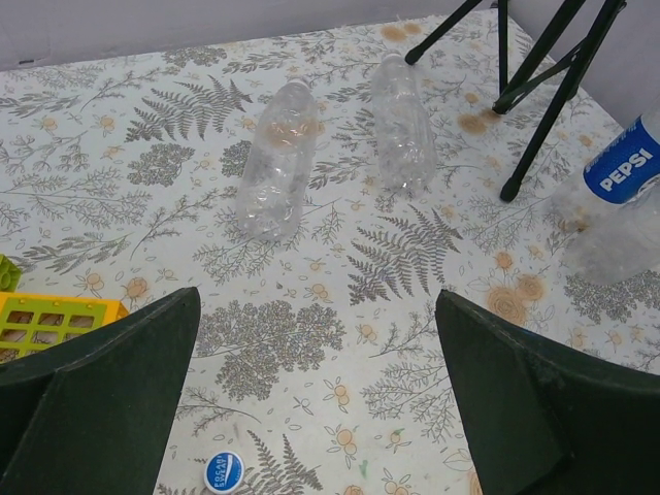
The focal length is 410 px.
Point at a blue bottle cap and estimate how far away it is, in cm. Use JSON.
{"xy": [225, 468], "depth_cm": 29.0}
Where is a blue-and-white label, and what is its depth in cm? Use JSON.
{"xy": [629, 162], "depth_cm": 38.3}
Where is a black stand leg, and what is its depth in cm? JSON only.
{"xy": [583, 59], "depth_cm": 38.8}
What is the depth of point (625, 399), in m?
0.058
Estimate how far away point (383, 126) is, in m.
0.514
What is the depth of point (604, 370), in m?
0.079
